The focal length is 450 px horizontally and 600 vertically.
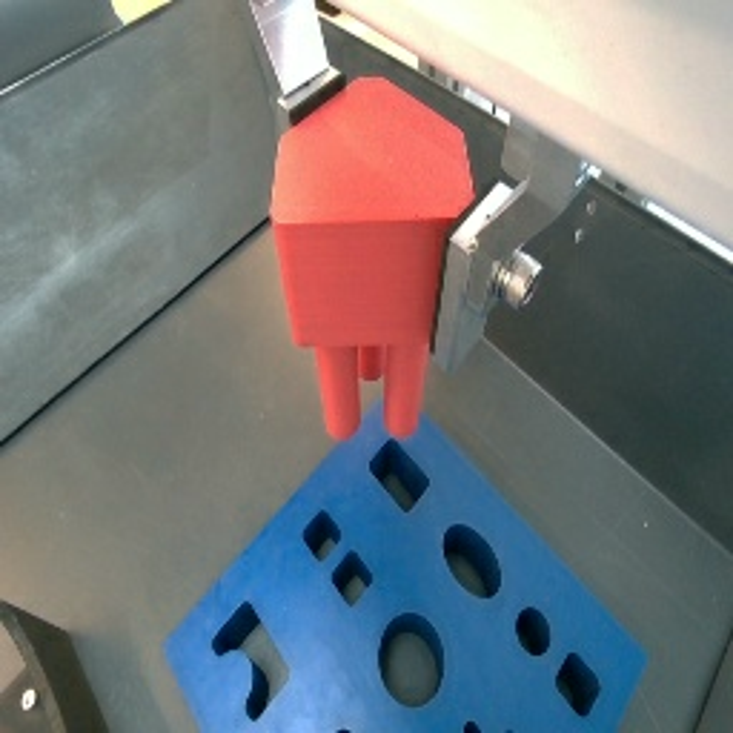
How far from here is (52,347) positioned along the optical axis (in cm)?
43.8

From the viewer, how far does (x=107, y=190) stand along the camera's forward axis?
0.441 metres

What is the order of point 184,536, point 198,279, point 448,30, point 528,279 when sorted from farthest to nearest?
point 198,279, point 184,536, point 528,279, point 448,30

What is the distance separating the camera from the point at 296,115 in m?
0.126

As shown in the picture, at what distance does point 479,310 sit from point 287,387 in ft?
1.130

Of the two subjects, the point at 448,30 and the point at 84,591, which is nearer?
the point at 448,30

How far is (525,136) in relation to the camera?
95 millimetres

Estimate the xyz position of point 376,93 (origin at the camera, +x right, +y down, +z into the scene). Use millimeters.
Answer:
(5, -62, 134)

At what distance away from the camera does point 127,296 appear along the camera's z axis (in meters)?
0.475

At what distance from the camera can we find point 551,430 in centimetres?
41.1

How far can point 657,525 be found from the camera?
1.212 feet

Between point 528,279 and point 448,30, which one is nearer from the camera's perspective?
point 448,30

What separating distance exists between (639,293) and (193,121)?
44.7 cm

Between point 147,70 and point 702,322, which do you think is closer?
point 702,322

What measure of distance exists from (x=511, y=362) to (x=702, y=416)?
16.2 centimetres

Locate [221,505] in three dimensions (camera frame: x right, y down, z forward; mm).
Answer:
(-121, 92, 394)

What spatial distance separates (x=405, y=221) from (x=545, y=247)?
28.5cm

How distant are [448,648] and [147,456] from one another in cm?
29.6

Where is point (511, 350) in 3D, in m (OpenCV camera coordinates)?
(0.151, -0.012, 0.442)

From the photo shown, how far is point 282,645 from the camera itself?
0.296 meters

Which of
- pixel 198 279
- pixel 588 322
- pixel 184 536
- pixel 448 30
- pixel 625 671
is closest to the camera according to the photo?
pixel 448 30

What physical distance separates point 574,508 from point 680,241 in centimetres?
18.1

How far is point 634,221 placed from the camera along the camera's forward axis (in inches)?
11.58
